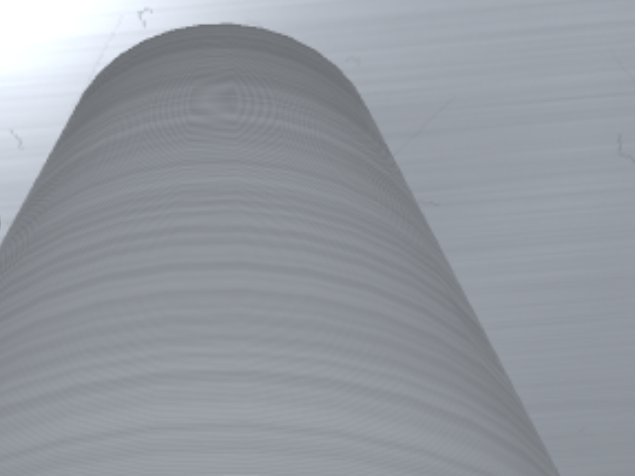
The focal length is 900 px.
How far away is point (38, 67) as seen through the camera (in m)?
0.15

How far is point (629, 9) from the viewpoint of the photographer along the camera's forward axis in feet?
0.51

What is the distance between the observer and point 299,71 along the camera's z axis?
0.454 ft

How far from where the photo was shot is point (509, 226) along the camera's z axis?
0.597ft

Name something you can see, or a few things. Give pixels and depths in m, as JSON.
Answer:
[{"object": "cup", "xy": [204, 373], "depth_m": 0.072}]

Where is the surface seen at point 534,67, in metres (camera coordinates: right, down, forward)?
(0.038, -0.030, 0.160)

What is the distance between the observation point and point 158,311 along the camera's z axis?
0.08m

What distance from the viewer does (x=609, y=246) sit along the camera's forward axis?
18.7 centimetres

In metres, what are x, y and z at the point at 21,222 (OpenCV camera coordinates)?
(-0.038, -0.002, 0.112)

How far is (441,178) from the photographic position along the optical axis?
0.17 m

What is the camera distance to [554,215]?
181 mm
